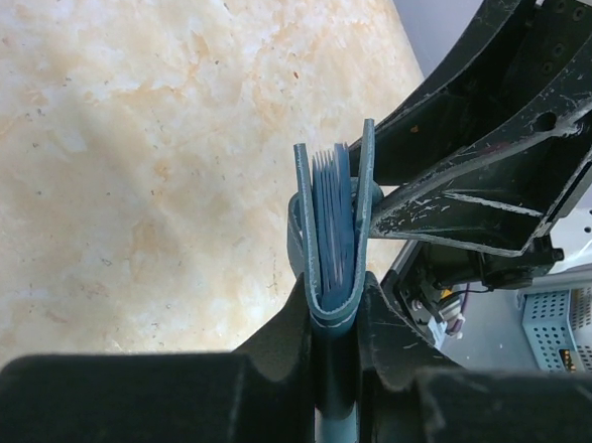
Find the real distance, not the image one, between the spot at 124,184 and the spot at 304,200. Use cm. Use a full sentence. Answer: The segment joining the spot at 124,184 and the spot at 304,200 has a length of 18.9 centimetres.
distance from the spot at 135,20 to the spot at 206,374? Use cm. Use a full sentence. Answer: The distance from the spot at 135,20 to the spot at 206,374 is 32.7 centimetres.
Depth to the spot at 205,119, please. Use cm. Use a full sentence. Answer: Seen from the camera, the spot at 205,119 lies at a depth of 33.4 centimetres.
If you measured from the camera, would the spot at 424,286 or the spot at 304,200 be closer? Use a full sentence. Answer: Of the spot at 304,200 and the spot at 424,286, the one nearer the lens is the spot at 304,200.
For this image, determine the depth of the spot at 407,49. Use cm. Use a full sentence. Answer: From the lens, the spot at 407,49 is about 65.8 centimetres away.
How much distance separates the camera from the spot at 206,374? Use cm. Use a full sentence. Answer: From the lens, the spot at 206,374 is about 3.5 centimetres away.
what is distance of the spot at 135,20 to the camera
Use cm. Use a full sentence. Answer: Along the camera's viewing axis, the spot at 135,20 is 30.7 centimetres out.
